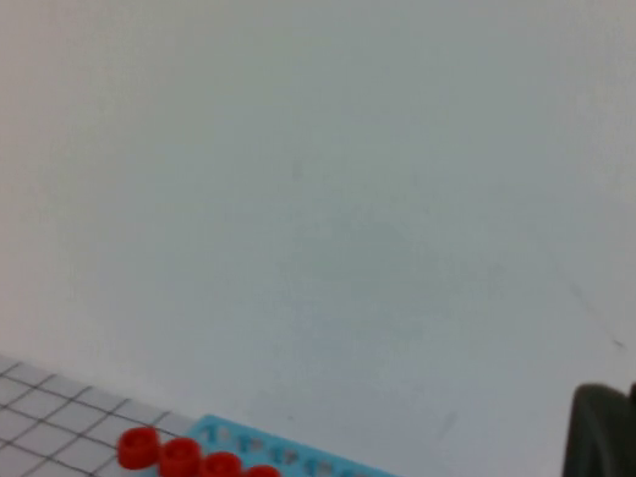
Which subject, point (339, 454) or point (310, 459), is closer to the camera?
point (310, 459)

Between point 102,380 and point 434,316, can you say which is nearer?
point 434,316

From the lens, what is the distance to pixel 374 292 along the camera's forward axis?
1.992 ft

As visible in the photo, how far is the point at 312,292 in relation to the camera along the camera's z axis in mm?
634

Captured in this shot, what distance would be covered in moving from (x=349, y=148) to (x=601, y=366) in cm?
24.7

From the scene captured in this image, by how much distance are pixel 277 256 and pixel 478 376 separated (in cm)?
19.5

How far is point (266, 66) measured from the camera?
1.923 ft

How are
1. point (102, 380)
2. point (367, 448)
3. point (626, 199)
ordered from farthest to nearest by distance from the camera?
point (102, 380) → point (367, 448) → point (626, 199)

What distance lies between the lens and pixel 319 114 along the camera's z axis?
22.76 inches

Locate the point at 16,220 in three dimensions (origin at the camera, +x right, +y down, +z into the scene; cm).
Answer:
(-30.9, -1.8, 76.4)

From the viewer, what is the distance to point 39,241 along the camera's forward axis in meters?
0.76

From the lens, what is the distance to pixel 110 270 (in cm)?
72.9

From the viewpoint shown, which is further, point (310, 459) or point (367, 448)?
point (367, 448)

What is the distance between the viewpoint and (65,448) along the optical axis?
0.69 m

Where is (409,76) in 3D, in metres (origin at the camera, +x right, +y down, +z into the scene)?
(0.066, -0.118, 0.536)

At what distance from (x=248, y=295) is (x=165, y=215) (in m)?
0.11

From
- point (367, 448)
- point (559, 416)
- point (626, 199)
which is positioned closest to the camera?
point (626, 199)

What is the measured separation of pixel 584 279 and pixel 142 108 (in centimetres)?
39.2

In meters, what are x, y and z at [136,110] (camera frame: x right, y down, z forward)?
(-0.160, -0.113, 0.655)

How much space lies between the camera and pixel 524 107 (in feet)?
1.66

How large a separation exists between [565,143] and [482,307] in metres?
0.14

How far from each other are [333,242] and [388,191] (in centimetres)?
6.9

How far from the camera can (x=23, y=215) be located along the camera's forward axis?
0.76 metres
